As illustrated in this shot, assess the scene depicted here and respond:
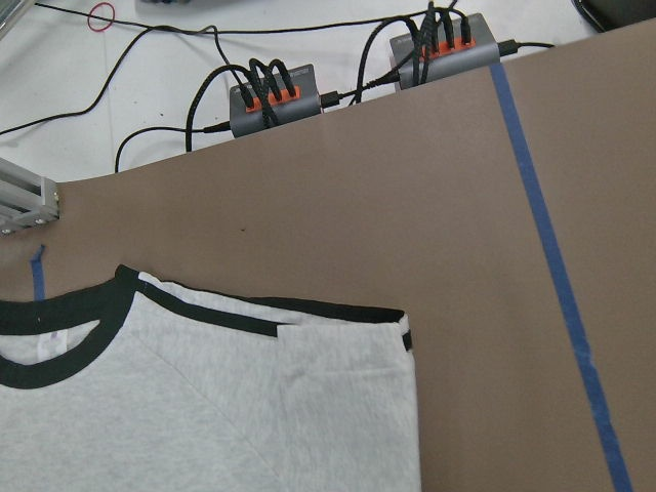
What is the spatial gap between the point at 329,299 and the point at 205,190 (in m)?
0.139

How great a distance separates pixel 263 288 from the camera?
35.9 cm

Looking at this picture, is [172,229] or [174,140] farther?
[174,140]

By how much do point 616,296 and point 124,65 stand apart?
566mm

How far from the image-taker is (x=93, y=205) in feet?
1.332

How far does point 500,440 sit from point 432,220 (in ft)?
0.499

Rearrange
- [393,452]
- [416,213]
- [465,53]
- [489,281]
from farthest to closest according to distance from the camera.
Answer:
[465,53], [416,213], [489,281], [393,452]

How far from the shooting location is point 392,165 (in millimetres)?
360

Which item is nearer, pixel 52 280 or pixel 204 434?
pixel 204 434

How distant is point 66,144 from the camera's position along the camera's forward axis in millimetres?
562

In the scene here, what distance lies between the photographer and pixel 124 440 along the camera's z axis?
1.157ft

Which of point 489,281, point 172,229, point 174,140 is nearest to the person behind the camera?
point 489,281

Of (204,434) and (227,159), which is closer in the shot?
(204,434)

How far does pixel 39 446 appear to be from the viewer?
14.40 inches

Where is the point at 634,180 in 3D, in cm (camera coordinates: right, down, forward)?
(20.8, -4.3, 32.1)

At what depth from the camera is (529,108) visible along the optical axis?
1.141 feet

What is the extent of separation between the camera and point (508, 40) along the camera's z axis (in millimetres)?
464

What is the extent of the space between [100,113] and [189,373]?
0.366 m

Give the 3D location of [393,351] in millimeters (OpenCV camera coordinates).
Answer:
(41, 68, 302)

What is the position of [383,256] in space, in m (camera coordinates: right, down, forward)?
(0.040, 0.009, 0.345)

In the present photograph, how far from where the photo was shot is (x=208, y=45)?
0.549 m

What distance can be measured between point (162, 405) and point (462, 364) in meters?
0.220

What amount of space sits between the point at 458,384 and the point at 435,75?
28.3 cm
